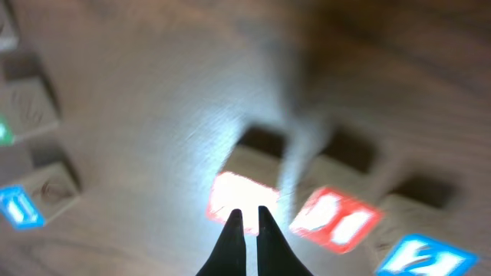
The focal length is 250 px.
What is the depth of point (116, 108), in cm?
14.9
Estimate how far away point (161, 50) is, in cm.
13.0
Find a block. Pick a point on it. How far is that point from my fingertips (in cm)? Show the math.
Where the fingertips would meet: pixel (242, 228), depth ≈ 9.5 cm
Block: pixel (38, 195), depth ≈ 15.9 cm
Forward = object depth - fingertip depth = 15.9 - 9.5 = 6.4 cm
Right of the fingertips ≈ -13.2 cm
Down from the fingertips ≈ 0.3 cm
Distance = sqrt(forward^2 + right^2 + down^2) = sqrt(6.4^2 + (-13.2)^2 + 0.3^2) = 14.7 cm
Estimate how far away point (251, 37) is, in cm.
11.8
